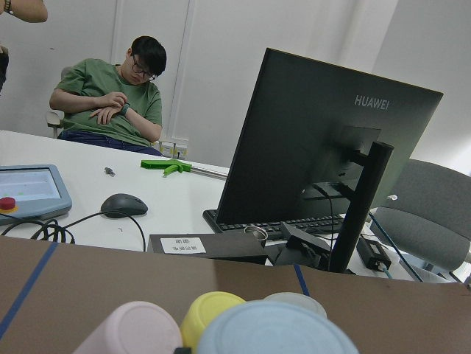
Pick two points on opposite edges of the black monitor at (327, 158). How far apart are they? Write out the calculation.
Real size ≈ 31.1 cm
Opposite edges: (309, 216), (355, 70)
Apparent size = √((355 - 309)² + (216 - 70)²) = 153 px
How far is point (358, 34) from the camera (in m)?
1.938
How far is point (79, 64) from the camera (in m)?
1.728
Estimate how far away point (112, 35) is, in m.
2.124
